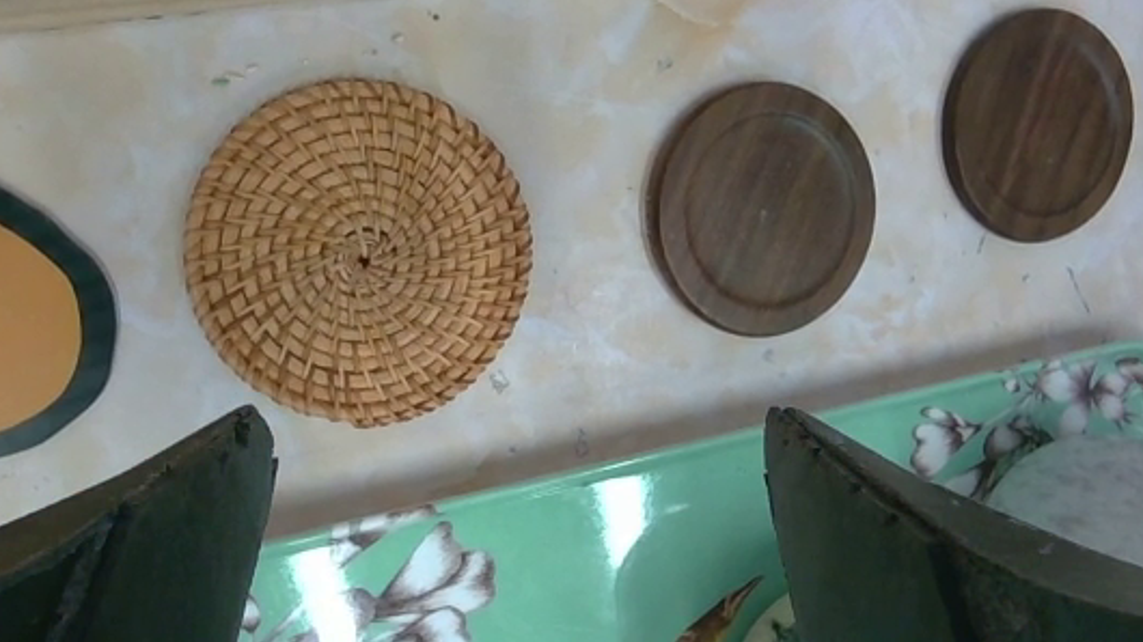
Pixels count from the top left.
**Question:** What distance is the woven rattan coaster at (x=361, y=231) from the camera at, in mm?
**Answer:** 262mm.

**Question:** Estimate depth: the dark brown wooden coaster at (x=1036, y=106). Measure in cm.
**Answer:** 32.5cm.

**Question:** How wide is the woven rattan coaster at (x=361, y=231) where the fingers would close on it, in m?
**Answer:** 0.106m.

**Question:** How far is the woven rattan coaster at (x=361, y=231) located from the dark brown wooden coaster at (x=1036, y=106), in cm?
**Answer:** 26.5cm.

